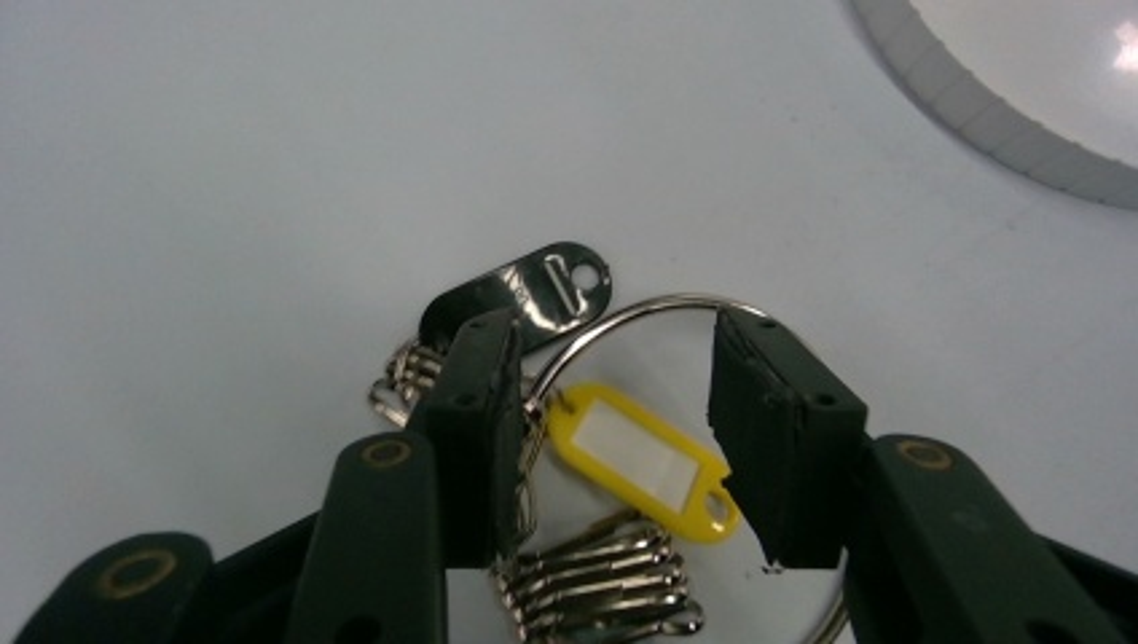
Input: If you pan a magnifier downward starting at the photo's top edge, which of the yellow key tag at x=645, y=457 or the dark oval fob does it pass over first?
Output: the dark oval fob
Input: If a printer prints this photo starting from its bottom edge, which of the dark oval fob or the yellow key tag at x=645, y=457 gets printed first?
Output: the yellow key tag
